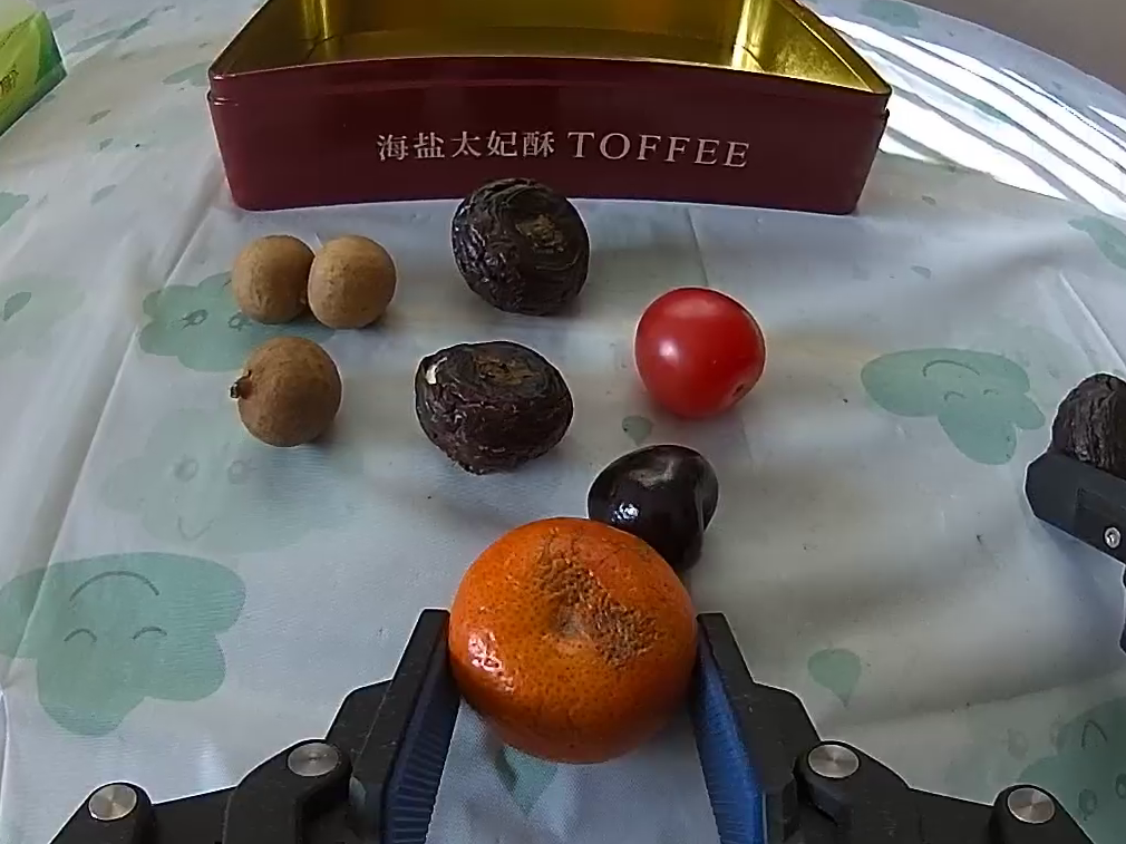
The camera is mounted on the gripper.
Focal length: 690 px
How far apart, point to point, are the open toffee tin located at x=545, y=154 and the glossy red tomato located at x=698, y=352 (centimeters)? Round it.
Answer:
They're about 10 centimeters apart.
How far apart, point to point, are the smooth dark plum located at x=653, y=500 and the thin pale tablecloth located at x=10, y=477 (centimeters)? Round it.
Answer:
They're about 17 centimeters apart.
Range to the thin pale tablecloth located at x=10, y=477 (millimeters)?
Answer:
Roughly 139 millimeters.
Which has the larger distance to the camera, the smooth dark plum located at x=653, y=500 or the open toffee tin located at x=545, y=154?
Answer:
The open toffee tin is further away.
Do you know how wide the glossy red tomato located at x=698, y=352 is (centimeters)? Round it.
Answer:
About 3 centimeters, judging by the image.
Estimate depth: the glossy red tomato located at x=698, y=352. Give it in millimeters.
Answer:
Roughly 150 millimeters.
